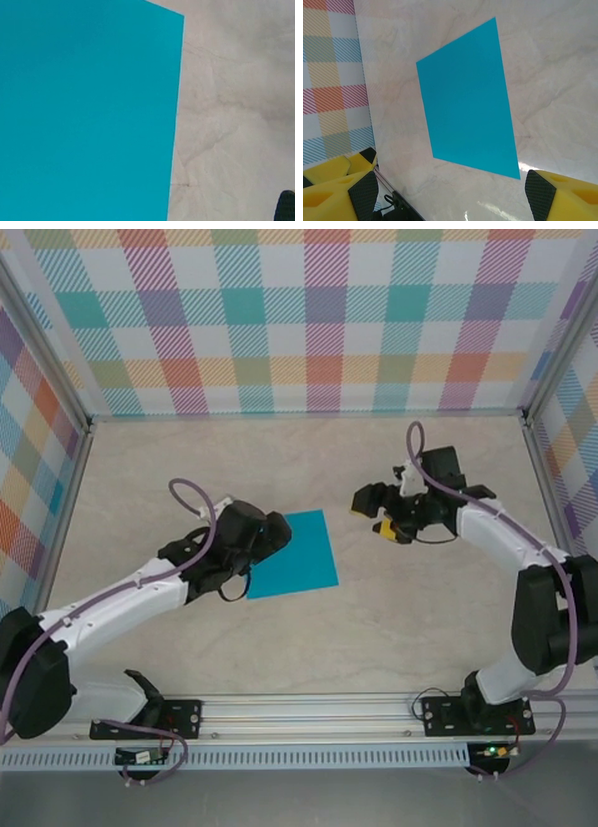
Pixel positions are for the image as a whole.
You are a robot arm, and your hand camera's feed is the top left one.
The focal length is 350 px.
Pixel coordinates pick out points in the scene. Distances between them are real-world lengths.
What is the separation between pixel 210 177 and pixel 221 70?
96 mm

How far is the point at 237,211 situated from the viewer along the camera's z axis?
0.338m

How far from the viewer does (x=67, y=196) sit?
23.4cm

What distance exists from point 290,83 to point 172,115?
6.89 inches

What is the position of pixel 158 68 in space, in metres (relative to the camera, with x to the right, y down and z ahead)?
(0.009, -0.034, 0.288)

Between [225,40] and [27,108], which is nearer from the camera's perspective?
[27,108]

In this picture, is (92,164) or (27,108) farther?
(92,164)

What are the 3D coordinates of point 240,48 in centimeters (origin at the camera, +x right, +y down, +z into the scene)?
(8.9, -6.1, 35.2)

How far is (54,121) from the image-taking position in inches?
9.05

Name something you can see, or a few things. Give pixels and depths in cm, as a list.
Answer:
- sheet (40, 102): 22.4 cm

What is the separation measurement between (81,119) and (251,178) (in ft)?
0.615

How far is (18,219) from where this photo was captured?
8.41 inches

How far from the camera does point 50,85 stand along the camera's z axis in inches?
9.01

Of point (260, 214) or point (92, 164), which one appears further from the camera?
point (260, 214)

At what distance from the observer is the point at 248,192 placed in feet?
1.146

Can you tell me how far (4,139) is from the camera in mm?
209

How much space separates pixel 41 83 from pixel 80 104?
0.032 metres

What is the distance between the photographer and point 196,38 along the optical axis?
315 millimetres
